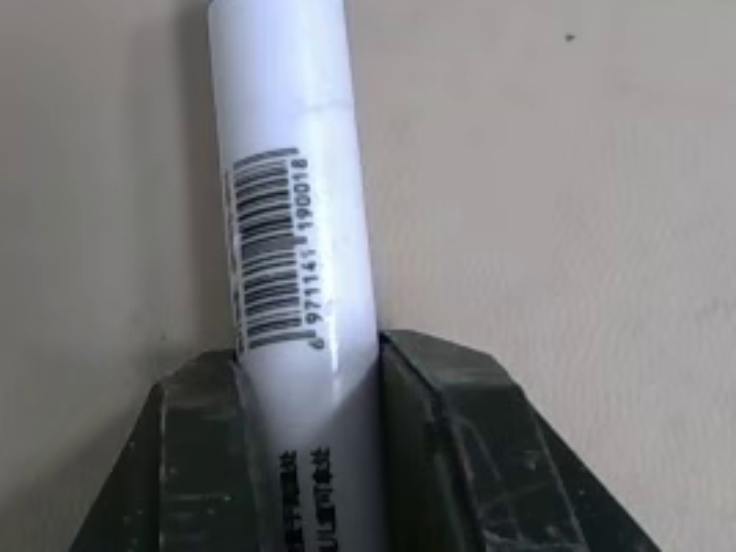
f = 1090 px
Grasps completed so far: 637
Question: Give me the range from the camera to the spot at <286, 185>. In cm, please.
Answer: roughly 10.3 cm

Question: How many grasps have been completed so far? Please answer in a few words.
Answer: 637 grasps

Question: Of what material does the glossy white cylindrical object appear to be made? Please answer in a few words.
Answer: Smooth white plastic

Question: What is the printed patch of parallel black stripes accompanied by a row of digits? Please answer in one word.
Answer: Barcode

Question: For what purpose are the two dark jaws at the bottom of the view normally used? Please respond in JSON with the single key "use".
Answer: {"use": "gripping and holding objects"}

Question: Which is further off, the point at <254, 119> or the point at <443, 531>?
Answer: the point at <254, 119>

